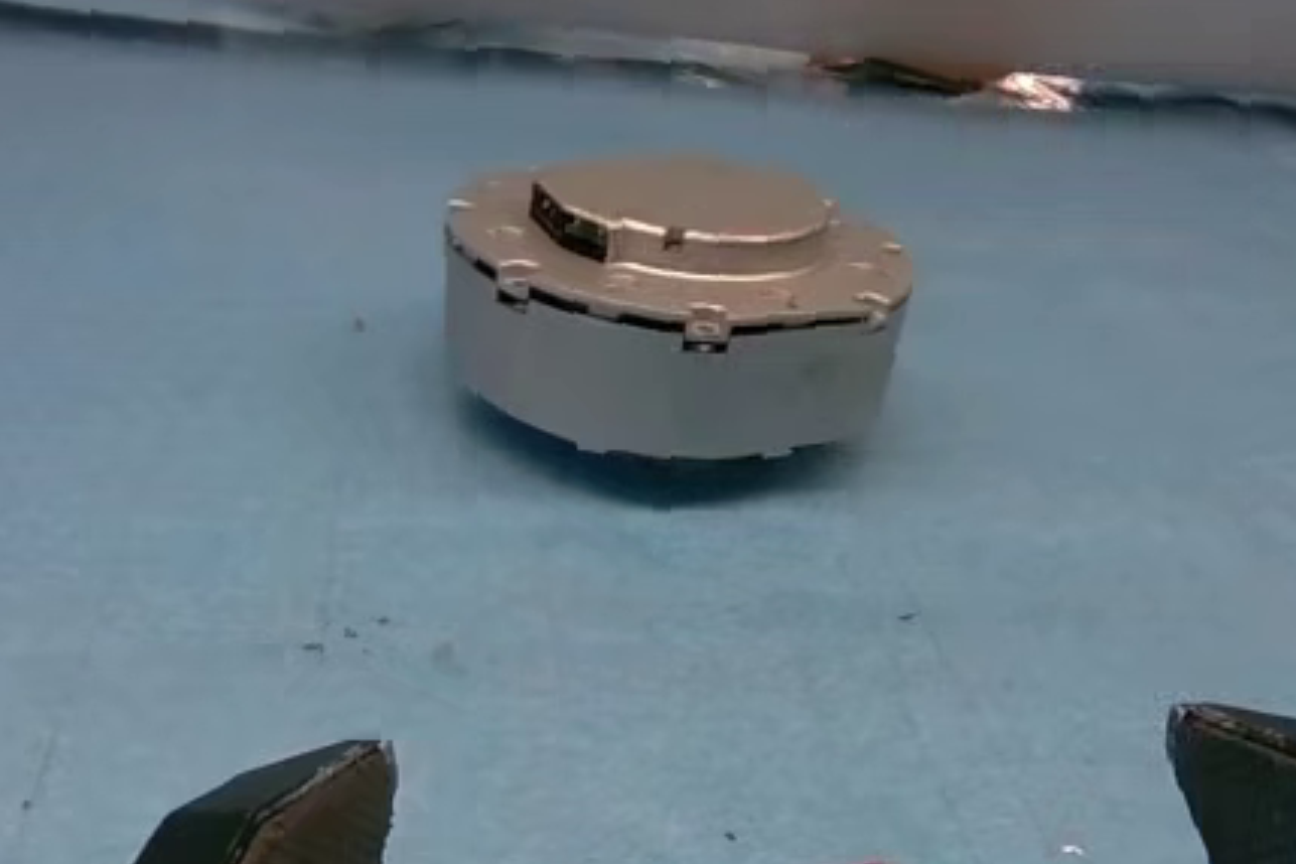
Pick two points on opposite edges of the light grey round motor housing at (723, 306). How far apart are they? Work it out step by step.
Actual span ≈ 8.9 cm
Endpoints: (448, 306), (904, 306)
Apparent span = 904 - 448 = 456 px
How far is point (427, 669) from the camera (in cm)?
18.4
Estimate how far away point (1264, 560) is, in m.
0.250
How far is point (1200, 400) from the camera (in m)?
0.314
